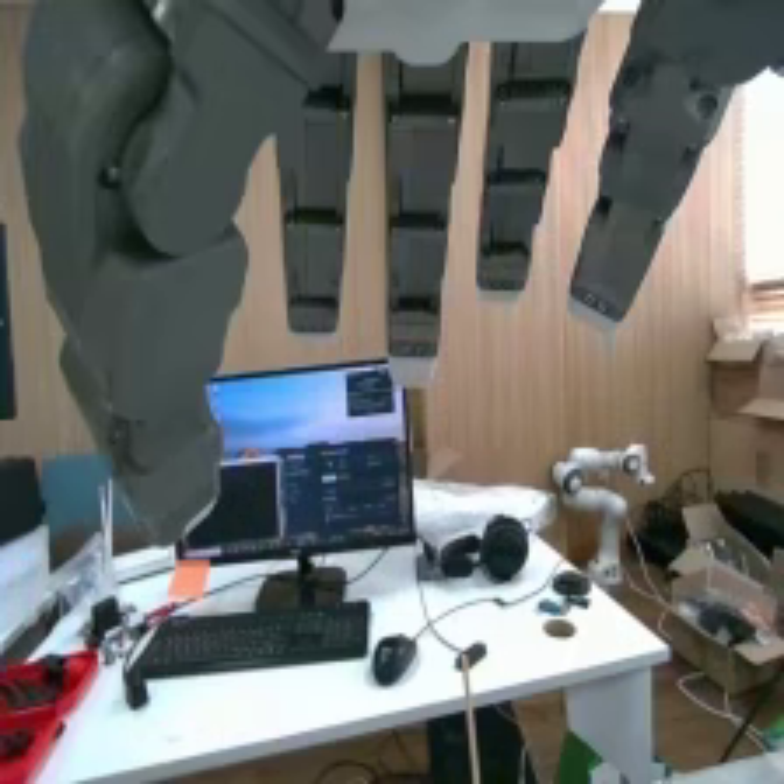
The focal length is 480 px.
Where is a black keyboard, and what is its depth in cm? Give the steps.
Location: (278, 638)
Edges: (147, 649), (367, 631)
Span in the image = √((367 - 147)² + (649 - 631)²) = 221 px
Physical span ≈ 42.1 cm
Depth = focal length × physical span / span in the image = 480 × 42.1 / 221 = 91.4 cm
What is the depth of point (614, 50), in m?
2.89
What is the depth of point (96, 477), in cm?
234.7
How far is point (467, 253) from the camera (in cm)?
262.6
